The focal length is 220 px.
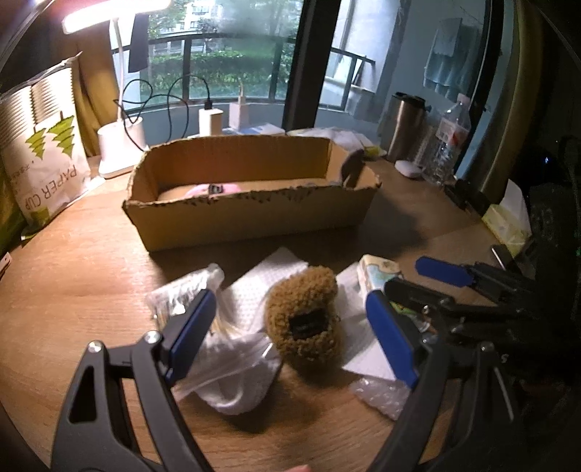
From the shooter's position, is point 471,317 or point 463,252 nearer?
point 471,317

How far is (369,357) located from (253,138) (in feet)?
0.903

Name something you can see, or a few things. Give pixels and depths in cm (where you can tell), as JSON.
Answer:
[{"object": "water bottle", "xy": [450, 138]}, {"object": "paper cup package", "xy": [47, 163]}, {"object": "tissue box", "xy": [508, 222]}, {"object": "steel tumbler", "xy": [407, 127], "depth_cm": 40.0}, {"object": "open cardboard box", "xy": [251, 214], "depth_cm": 19.8}, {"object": "brown fuzzy pouch", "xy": [304, 320], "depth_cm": 13.6}]

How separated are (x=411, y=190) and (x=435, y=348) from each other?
383mm

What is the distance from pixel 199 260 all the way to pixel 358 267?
153mm

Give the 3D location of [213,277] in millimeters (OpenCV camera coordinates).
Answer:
(-55, 32, 153)

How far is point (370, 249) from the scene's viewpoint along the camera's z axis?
0.250 metres

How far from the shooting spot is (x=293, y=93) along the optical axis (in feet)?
1.581

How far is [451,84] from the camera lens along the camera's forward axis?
1.030 metres

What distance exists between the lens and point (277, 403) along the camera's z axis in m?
0.125

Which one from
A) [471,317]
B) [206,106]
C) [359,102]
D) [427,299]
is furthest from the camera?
[359,102]

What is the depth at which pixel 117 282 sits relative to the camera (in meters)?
0.164

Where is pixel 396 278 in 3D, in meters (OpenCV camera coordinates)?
(0.078, 0.032, 0.145)

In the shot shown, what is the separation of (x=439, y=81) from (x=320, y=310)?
1971 millimetres

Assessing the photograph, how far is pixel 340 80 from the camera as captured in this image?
5.914 feet

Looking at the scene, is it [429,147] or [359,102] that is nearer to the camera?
[429,147]

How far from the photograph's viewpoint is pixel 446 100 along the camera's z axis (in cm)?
115.3

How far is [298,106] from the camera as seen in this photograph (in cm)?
49.1
